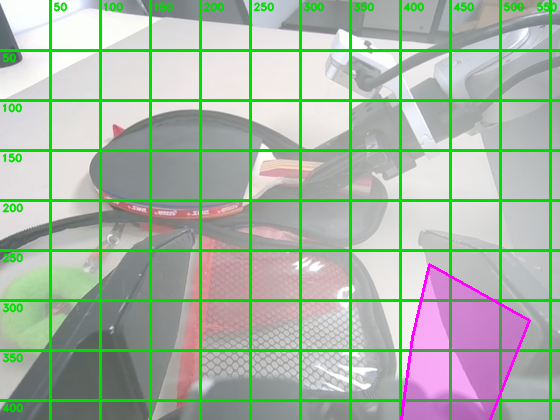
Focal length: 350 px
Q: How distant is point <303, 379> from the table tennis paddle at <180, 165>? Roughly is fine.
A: Approx. 223 mm.
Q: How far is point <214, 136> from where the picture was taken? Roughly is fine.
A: Approx. 372 mm.
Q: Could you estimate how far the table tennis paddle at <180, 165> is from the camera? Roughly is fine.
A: Approx. 330 mm.
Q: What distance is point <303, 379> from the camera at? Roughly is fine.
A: Approx. 191 mm.
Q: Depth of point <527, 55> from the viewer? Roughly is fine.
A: Approx. 209 mm.
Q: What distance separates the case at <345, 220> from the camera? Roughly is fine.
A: Approx. 273 mm.
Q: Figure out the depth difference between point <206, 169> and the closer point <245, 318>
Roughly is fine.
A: Approx. 111 mm.
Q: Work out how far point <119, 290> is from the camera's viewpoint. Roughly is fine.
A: Approx. 65 mm.
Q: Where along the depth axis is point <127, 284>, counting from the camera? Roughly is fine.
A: Approx. 66 mm.
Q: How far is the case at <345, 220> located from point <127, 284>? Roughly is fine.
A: Approx. 223 mm.
